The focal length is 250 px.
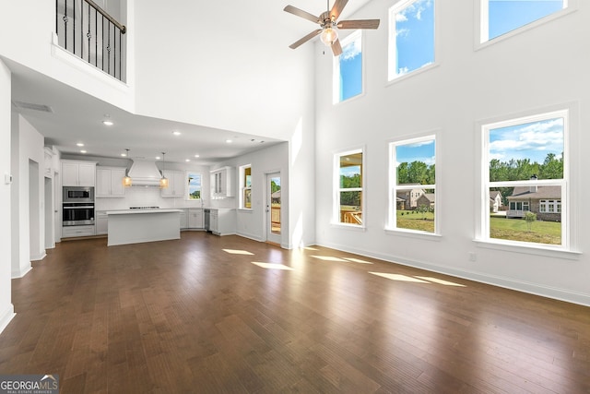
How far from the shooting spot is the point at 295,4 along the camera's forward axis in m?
5.23

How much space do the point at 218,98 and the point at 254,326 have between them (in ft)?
14.2

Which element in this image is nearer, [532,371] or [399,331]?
[532,371]

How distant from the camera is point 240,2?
5223mm

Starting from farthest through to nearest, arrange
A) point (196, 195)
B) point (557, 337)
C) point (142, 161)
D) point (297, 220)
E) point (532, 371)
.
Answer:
1. point (196, 195)
2. point (142, 161)
3. point (297, 220)
4. point (557, 337)
5. point (532, 371)

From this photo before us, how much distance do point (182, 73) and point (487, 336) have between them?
5.73 m

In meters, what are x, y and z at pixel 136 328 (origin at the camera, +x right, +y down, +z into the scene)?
(-1.58, 1.31, 2.53)

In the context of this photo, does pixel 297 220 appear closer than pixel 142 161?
Yes

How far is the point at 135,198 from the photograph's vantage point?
9.25 meters

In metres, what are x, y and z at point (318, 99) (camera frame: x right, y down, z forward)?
(0.61, -2.56, 6.62)

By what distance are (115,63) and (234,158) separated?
16.6ft

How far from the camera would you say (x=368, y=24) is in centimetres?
329

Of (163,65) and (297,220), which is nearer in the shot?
(163,65)

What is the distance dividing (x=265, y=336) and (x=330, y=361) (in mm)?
668

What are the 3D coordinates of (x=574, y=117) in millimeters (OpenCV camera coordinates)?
(3374, -956, 3051)

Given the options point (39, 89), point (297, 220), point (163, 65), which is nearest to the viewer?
point (39, 89)

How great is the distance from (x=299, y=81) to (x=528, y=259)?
18.6ft

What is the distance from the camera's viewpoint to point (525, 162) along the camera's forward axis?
3.50m

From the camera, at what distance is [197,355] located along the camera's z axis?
6.79ft

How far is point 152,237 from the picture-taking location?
744cm

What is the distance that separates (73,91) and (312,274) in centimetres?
428

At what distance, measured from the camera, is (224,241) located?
7492 millimetres

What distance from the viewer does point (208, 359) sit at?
6.63 ft
